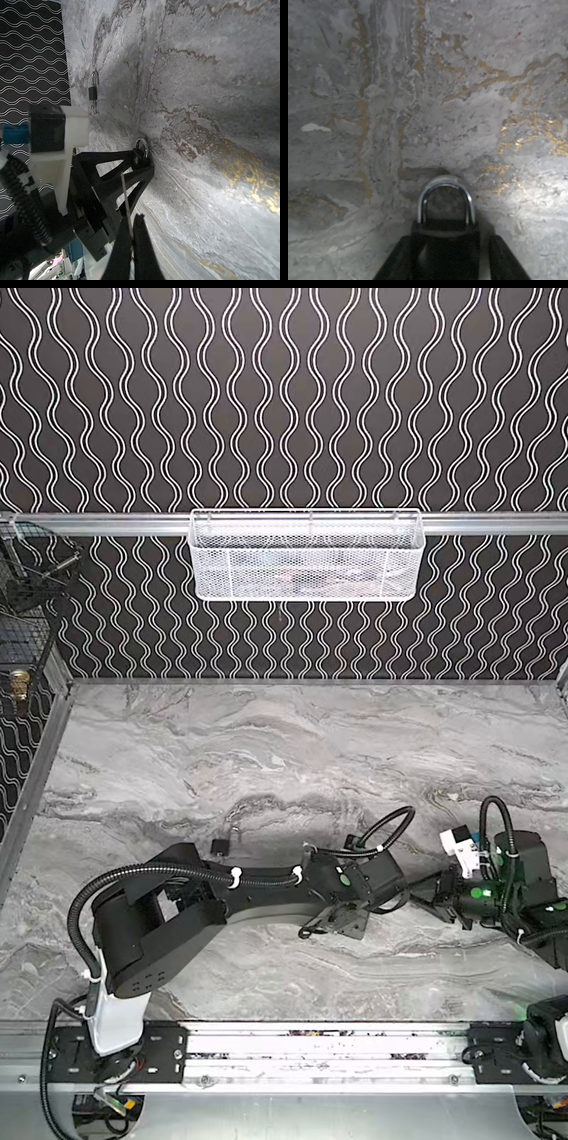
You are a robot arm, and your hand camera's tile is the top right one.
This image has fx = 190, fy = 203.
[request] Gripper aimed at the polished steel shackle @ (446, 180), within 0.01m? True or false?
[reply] False
